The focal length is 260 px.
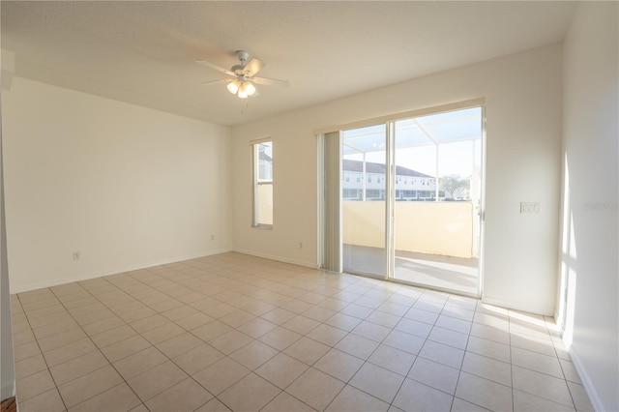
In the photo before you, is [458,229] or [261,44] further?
[458,229]

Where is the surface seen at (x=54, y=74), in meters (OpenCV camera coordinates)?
(-3.25, -1.67, 3.37)

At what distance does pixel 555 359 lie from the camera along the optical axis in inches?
81.6

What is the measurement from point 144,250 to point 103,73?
2.84 meters

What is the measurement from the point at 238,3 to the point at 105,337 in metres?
3.12

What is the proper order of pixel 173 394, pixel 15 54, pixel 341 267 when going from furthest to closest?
pixel 341 267, pixel 15 54, pixel 173 394

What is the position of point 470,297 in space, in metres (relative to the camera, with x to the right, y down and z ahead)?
(2.00, 1.14, 3.29)

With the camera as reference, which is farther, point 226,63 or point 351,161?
point 351,161

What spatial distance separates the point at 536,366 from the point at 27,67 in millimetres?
5948

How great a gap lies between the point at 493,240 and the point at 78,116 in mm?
5900

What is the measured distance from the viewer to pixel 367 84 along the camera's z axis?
3.70 metres

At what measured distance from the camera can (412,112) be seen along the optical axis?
3541 millimetres

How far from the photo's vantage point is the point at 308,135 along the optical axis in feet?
15.3

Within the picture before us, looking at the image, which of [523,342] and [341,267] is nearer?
[523,342]

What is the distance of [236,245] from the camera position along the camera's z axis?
6.06 meters

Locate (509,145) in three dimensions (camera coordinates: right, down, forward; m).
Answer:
(2.20, -0.67, 2.91)

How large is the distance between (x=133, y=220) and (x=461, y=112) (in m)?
5.33

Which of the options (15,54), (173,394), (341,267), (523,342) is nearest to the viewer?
(173,394)

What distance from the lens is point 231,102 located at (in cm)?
438

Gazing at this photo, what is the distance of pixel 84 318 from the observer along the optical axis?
2779mm

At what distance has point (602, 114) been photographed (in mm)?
1666

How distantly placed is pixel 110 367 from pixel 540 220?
163 inches

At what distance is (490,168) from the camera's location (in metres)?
3.01
